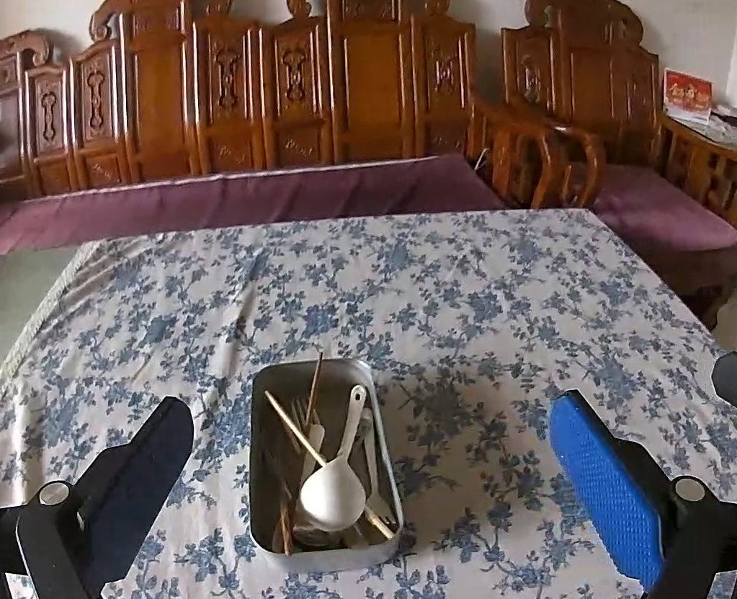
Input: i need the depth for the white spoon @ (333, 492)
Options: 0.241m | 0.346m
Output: 0.346m
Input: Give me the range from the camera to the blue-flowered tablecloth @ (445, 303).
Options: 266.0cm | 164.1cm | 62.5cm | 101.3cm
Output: 62.5cm
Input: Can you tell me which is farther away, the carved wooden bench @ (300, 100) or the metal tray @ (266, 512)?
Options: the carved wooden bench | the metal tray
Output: the carved wooden bench
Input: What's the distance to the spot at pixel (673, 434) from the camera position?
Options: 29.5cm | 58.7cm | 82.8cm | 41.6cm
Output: 41.6cm
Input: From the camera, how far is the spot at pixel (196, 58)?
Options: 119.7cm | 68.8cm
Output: 119.7cm
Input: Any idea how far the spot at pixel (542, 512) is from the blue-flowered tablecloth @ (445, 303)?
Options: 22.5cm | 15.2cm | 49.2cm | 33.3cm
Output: 33.3cm
